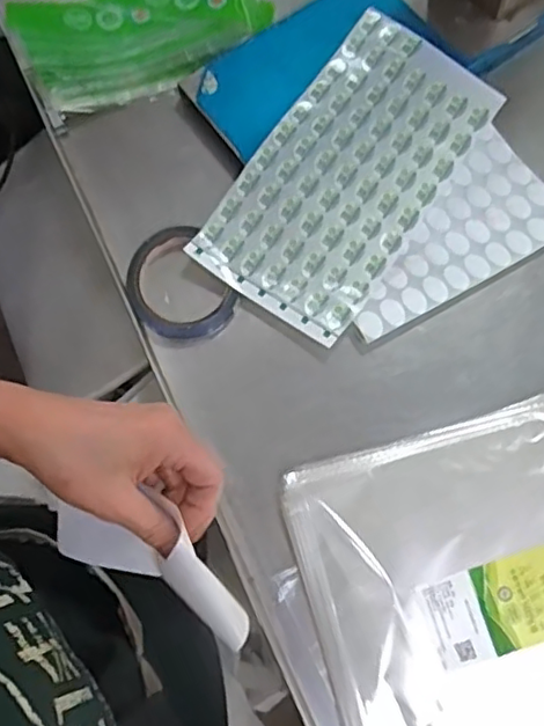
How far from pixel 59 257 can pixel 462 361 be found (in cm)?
90.2

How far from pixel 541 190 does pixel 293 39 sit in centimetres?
24.4

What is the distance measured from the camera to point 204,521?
40.8 centimetres

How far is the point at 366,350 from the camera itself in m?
0.543

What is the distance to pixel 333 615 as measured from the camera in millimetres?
473

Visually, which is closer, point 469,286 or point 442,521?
point 442,521

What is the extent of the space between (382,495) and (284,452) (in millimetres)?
83

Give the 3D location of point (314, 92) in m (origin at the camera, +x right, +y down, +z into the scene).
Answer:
(0.035, -0.226, 0.577)

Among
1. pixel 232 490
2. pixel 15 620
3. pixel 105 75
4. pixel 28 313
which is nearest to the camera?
pixel 15 620

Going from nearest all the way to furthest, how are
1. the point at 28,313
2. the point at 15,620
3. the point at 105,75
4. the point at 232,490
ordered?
1. the point at 15,620
2. the point at 232,490
3. the point at 105,75
4. the point at 28,313

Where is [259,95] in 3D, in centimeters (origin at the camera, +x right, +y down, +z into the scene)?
(-1.0, -22.3, 57.8)

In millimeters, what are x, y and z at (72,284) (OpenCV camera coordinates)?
(-368, -145, 1268)

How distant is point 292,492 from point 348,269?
0.595 ft

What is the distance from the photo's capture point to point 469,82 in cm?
57.9

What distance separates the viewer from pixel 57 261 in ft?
4.096

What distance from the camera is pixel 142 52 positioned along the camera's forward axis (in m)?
0.596

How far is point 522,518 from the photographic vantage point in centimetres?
48.6

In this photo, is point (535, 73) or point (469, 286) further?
point (535, 73)

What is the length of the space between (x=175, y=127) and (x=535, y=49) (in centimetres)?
33.3

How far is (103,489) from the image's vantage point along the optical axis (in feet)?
1.228

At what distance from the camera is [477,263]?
55.9 cm

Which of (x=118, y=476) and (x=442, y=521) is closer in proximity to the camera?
(x=118, y=476)

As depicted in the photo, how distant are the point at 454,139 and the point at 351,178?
9.6cm
